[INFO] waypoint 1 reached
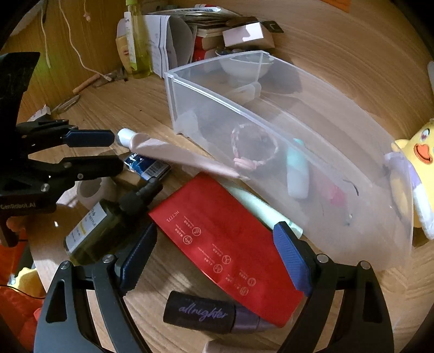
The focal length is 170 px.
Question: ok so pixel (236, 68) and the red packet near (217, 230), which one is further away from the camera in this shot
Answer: pixel (236, 68)

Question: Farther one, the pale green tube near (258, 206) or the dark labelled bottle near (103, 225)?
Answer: the pale green tube

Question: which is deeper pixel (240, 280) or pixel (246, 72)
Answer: pixel (246, 72)

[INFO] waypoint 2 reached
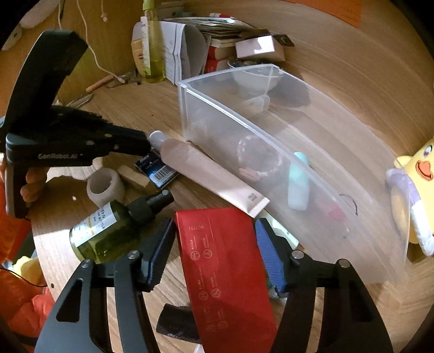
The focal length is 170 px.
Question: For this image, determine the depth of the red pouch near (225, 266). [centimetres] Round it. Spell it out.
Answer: ten centimetres

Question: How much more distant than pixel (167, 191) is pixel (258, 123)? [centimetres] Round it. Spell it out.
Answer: ten centimetres

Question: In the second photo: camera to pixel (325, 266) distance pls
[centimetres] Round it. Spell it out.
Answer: six centimetres

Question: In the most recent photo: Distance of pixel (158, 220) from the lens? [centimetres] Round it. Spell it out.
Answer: fourteen centimetres

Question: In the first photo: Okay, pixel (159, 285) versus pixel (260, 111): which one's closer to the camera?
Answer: pixel (159, 285)

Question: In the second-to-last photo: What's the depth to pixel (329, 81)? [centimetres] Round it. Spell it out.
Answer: twenty-two centimetres

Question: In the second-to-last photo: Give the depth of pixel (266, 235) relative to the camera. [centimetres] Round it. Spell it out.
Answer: eleven centimetres

